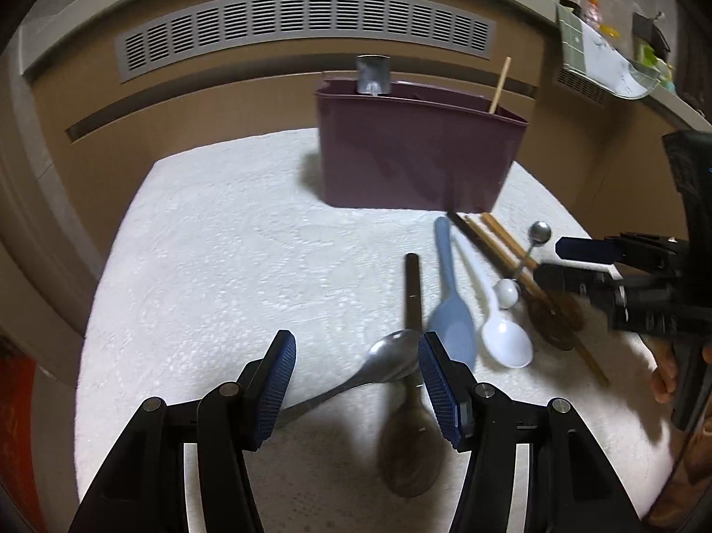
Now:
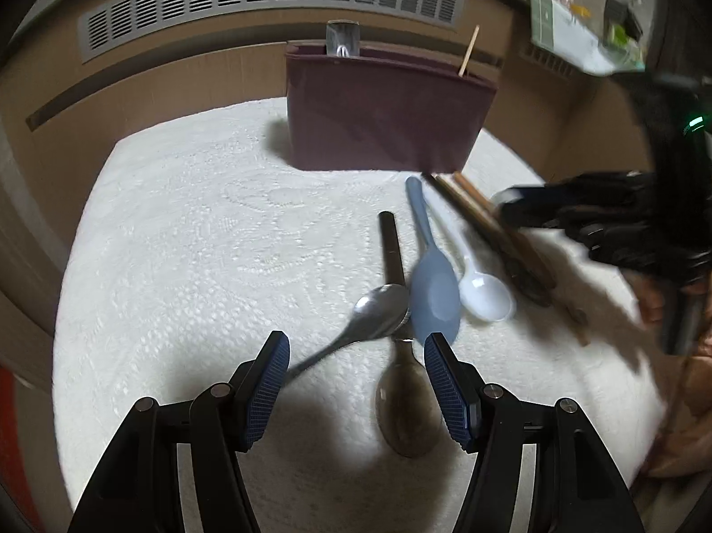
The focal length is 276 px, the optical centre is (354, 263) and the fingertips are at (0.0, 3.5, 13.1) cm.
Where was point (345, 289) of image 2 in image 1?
[364, 330]
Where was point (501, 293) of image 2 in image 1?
[521, 340]
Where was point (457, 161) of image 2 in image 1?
[487, 201]
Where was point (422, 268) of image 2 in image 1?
[442, 312]
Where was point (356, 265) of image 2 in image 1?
[377, 308]
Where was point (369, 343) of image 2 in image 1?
[380, 385]
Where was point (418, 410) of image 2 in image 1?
[420, 451]
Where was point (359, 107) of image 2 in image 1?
[388, 146]
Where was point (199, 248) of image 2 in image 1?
[229, 279]
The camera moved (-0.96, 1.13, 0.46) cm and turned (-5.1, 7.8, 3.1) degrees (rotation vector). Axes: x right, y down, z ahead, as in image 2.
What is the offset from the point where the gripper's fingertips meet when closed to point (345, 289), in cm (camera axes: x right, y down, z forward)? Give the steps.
In image 1: (364, 330)
Lens distortion: small
With the camera's turn undone = (364, 330) rotated by (5.1, -7.8, -3.1) degrees = (329, 305)
Parallax in x = 329 - 345 = -16 px
Pixels from centre = 329 - 354 = -25 px
Depth = (focal length · move right - pixels from centre · move ahead) / parallax = (276 · (-0.96) - (-25) · 0.46) / (-16) = (-264.96 - (-11.5)) / (-16) = -253.46 / (-16) = 15.8 cm
Right of the camera = (x - centre x) · depth / focal length = (345 - 354) · 15.8 / 276 = -0.5 cm
Down from the camera = (y - centre y) · depth / focal length = (289 - 263) · 15.8 / 276 = 1.5 cm
Offset = (right, down, depth) - fingertips = (-0.5, 1.5, 15.8) - (0.0, 3.5, 13.1) = (-0.5, -2.0, 2.7) cm
If I closed now, would that point be between the fingertips? no
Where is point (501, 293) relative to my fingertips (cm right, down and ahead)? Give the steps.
In image 1: (521, 340)
Lens distortion: too large to triangulate
Estimated depth ≈ 16.5 cm
Right of the camera ≈ 9.8 cm
Down from the camera ≈ 2.0 cm
Offset = (right, down, depth) - fingertips = (9.8, 2.0, 16.5) - (0.0, 3.5, 13.1) = (9.8, -1.5, 3.4) cm
If I closed now, would that point be between the fingertips? no
